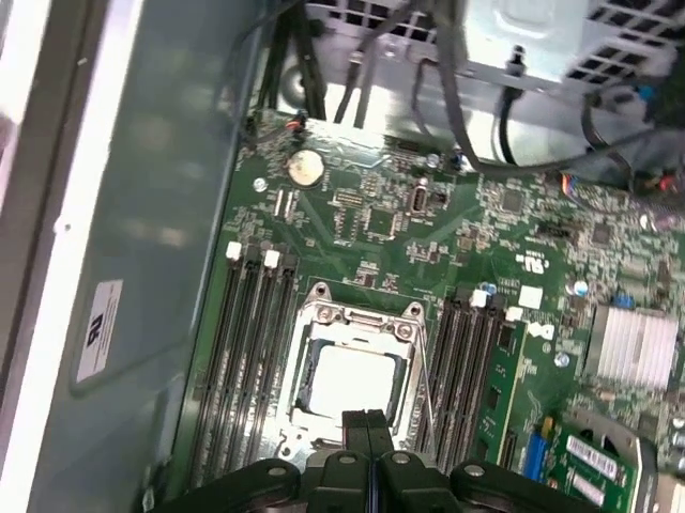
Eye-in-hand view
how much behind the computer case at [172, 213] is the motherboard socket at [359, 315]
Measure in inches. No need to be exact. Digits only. 3
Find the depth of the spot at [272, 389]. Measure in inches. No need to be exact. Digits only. 9
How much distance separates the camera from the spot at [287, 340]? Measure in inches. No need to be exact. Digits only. 9
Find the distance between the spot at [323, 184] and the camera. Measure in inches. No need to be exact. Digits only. 10
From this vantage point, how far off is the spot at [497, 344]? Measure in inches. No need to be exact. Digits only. 9
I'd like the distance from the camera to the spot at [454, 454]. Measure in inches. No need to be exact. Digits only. 10
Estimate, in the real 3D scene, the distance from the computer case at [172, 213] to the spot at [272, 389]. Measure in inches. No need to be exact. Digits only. 5
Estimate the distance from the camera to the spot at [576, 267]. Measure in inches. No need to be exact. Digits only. 10
